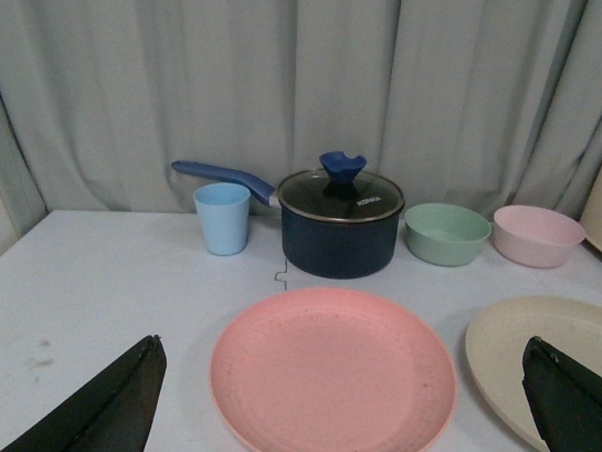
* **point x=173, y=14 depth (from camera):** 55.7 cm.
* **the pink plate at x=333, y=377 depth (from camera):** 42.6 cm.
* **point x=119, y=207 depth (from camera):** 72.0 cm.
* **point x=161, y=224 depth (from camera):** 68.8 cm.
* **point x=77, y=344 depth (from camera):** 46.3 cm.
* **point x=400, y=312 depth (from camera):** 48.0 cm.
